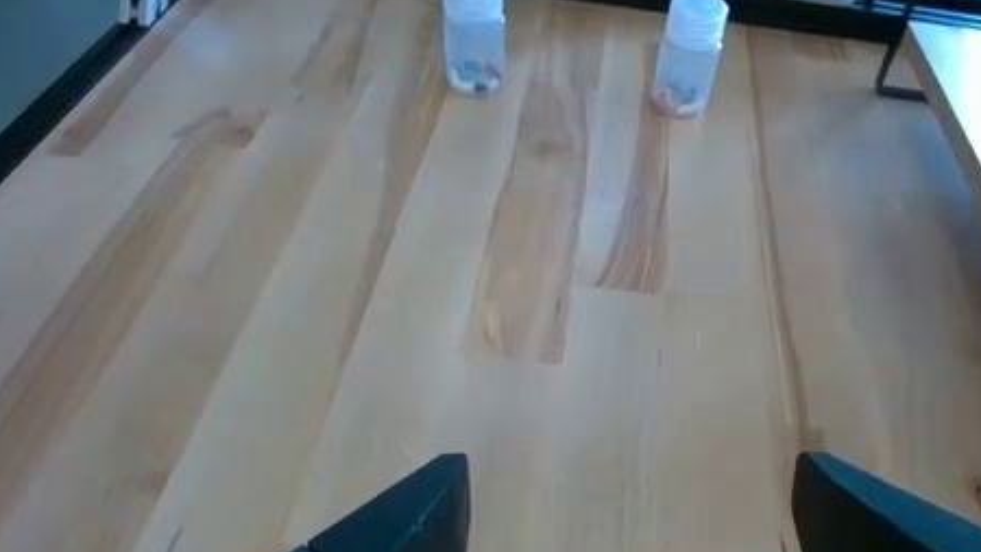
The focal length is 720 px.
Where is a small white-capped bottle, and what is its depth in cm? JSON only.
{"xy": [463, 36], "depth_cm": 39.1}
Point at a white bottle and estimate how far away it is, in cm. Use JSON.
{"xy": [696, 25], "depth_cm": 38.6}
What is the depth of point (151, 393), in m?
0.270
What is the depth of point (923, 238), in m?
0.372
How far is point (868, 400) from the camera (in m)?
0.302
